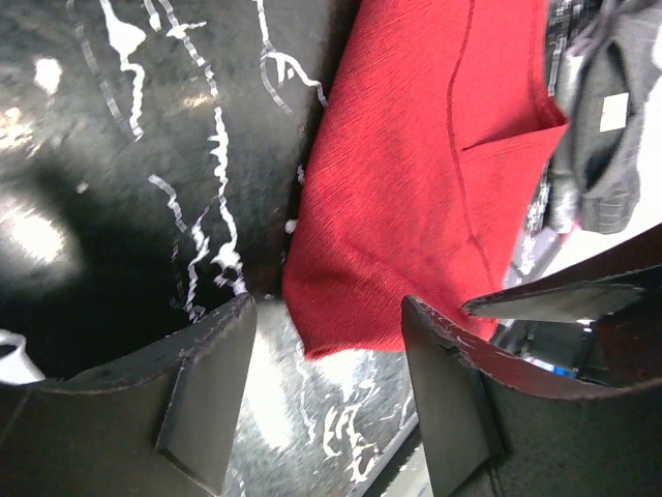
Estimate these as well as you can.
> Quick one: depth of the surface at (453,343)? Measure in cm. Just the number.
9.8
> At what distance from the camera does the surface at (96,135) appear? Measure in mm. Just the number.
100
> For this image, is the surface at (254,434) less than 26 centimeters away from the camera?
yes
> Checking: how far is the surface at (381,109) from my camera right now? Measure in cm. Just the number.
16.6
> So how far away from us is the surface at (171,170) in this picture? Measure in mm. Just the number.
117
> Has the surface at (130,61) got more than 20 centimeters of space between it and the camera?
no
